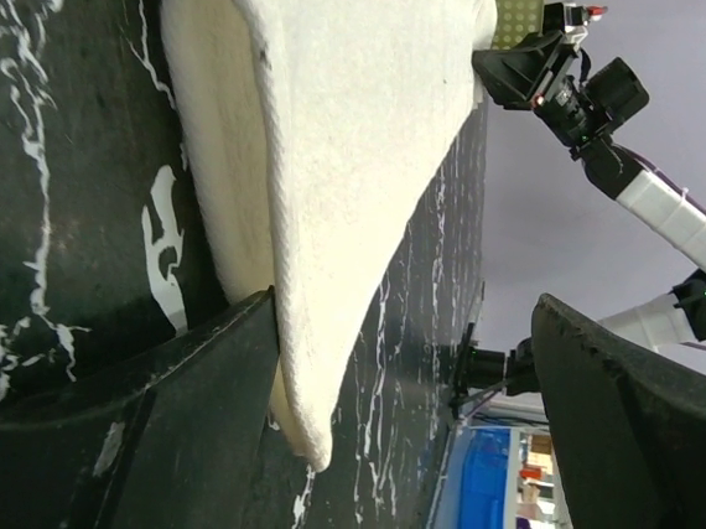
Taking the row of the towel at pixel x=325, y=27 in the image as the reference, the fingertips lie below it.
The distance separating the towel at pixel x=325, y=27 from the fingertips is 9.3 centimetres.
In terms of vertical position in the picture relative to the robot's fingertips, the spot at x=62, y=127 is further up.
